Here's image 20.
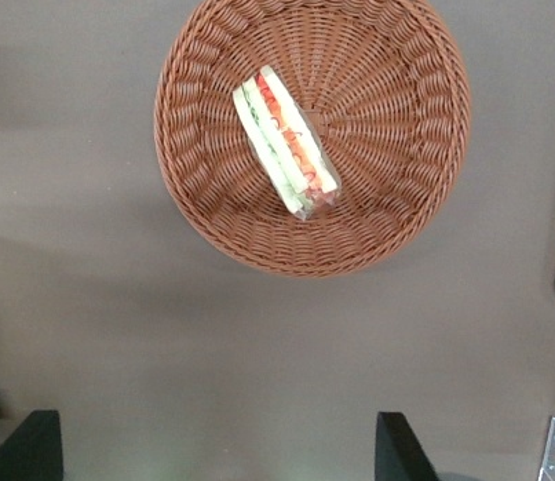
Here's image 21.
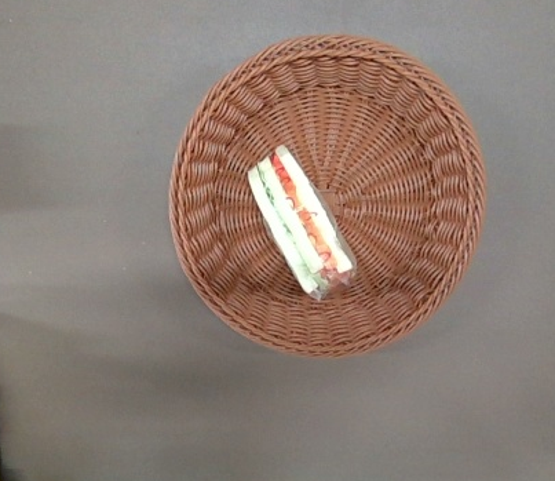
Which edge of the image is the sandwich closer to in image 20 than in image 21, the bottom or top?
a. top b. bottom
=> a.
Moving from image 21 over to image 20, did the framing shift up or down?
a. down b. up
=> a.
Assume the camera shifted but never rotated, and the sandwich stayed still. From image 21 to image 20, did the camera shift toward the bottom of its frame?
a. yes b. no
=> a.
